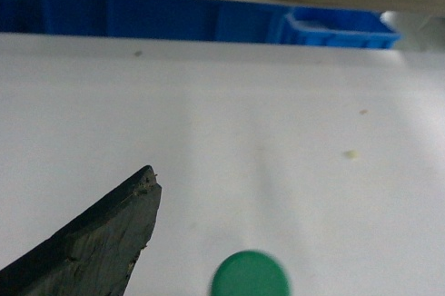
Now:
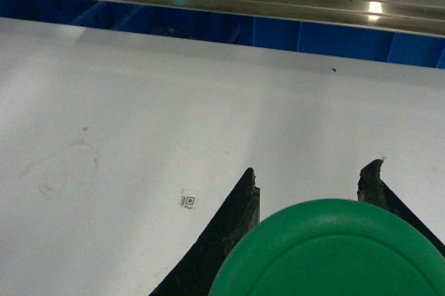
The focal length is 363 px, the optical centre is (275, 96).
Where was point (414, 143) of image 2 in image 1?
[237, 123]
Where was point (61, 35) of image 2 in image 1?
out of view
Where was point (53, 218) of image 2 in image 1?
out of view
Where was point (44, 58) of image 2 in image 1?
out of view
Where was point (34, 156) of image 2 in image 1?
out of view
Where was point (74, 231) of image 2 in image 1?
out of view
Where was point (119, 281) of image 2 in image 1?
out of view
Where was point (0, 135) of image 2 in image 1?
out of view
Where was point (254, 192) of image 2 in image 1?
on the gripper
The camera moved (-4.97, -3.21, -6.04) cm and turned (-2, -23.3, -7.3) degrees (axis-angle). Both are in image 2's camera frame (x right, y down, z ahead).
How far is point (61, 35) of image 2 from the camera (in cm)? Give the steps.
In image 1: out of view, so can't triangulate
Estimated depth ≈ 52.4 cm
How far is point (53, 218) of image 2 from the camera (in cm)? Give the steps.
In image 1: out of view, so can't triangulate
Estimated depth ≈ 33.5 cm
